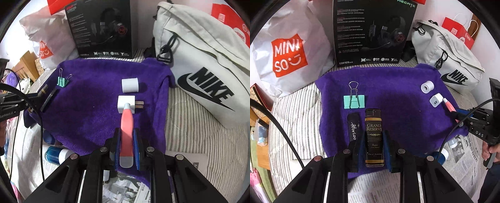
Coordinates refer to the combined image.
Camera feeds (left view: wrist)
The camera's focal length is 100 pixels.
Not the length, the width: how wide is the white spool at column 130, row 85 in centimeters? No need to be exact.
3 cm
Do you think the pink tube at column 127, row 132 or the white spool at column 130, row 85 is closer to the camera?
the pink tube
Can you tell how far the white USB charger at column 122, row 101 is from the camera in centimeters? No need to be exact.
16 cm
